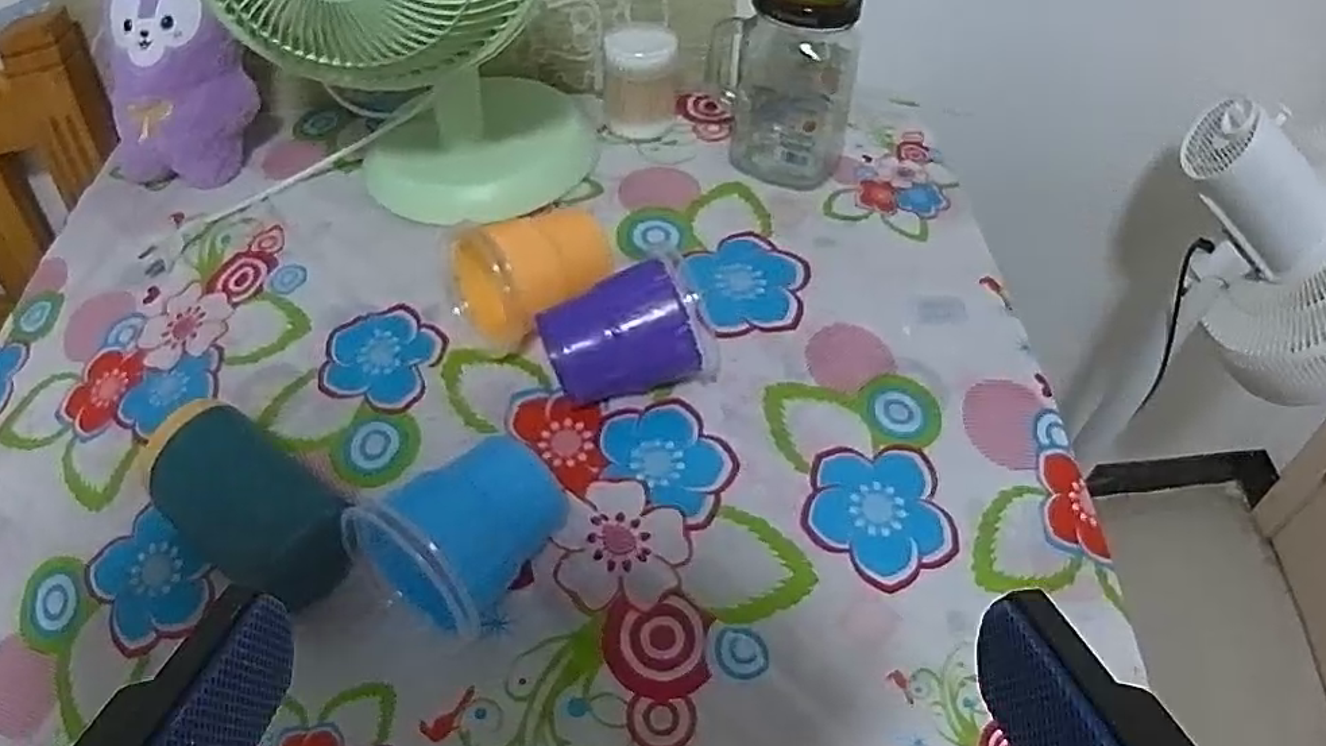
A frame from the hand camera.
Operator: If two balls were rolled at equal speed straight from the camera, one to the white fan at (1325, 285) and one to the blue cup at (448, 541), which object would be hit later, the white fan at (1325, 285) or the blue cup at (448, 541)?
Robot: the white fan
Operator: If detections are sorted by top-left-origin y in ascending order, which comes first, the blue cup at (448, 541) or the white fan at (1325, 285)?
Robot: the white fan
Operator: Would the test x < width / 2 evaluate to true for the white fan at (1325, 285)?
Robot: no
Operator: Which way should the blue cup at (448, 541) be pushed to move it toward the nearest side edge of the photo, right or left?
Robot: left
Operator: Suppose a radar at the camera lens pinged once. Would the echo off the blue cup at (448, 541) arrive after the echo off the white fan at (1325, 285)?
Robot: no
